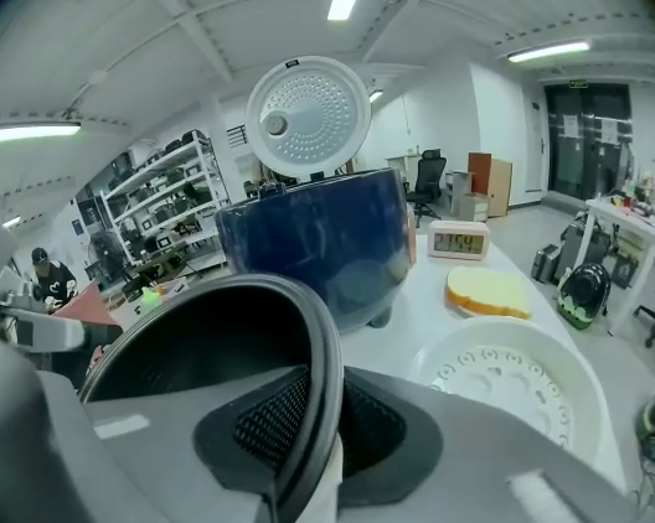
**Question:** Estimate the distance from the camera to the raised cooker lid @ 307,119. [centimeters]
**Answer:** Roughly 35.3 centimeters.

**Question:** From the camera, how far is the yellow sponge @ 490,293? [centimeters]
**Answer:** About 23.2 centimeters.

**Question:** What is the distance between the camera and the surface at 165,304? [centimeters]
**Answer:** 15.8 centimeters or so.

